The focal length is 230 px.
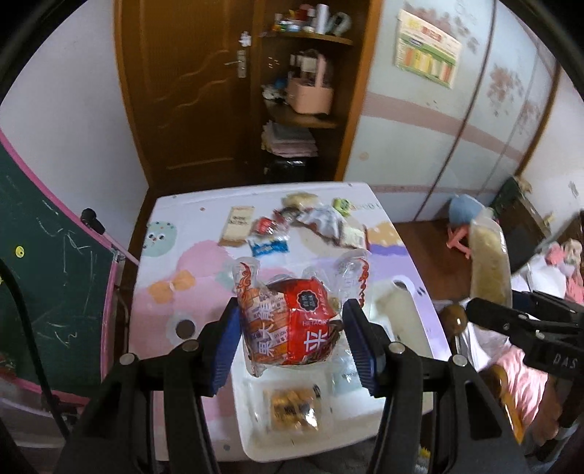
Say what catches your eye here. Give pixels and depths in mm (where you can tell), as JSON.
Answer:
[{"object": "green chalkboard", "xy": [43, 256]}, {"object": "cartoon-printed table", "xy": [189, 261], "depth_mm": 464}, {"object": "white tray", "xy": [252, 419], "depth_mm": 273}]

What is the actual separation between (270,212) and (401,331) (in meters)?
0.415

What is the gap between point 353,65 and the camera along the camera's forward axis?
0.658 m

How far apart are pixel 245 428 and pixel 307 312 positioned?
27.0cm

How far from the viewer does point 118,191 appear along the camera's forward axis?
1.037 m

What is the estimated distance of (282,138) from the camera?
1.198 metres

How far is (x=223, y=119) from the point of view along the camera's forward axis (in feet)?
4.214

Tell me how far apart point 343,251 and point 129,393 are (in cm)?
50.1

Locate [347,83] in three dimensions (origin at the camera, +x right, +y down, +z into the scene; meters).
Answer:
(0.241, -0.691, 0.740)

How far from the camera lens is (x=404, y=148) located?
101.8 centimetres

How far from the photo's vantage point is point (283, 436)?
10.15 inches

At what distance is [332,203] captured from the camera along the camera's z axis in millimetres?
614

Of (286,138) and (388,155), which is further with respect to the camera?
(286,138)

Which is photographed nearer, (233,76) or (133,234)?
(233,76)

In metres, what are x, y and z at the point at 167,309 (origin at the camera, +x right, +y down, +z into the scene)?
(-0.248, 0.125, 0.393)

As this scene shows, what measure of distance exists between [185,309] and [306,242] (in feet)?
1.002

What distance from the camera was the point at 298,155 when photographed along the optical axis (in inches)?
47.32

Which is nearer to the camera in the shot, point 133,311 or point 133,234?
point 133,311
